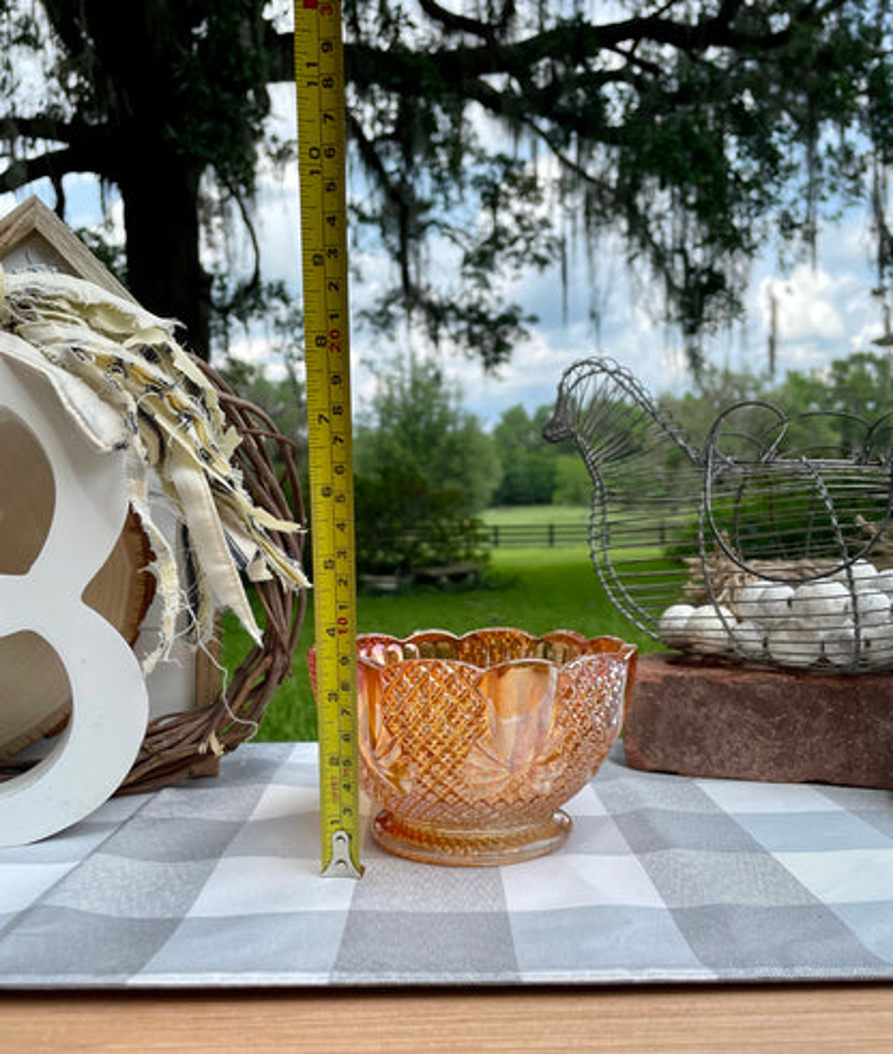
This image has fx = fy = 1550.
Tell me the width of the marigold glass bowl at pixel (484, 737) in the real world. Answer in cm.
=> 11.9 cm
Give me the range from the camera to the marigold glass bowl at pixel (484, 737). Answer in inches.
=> 24.4 in
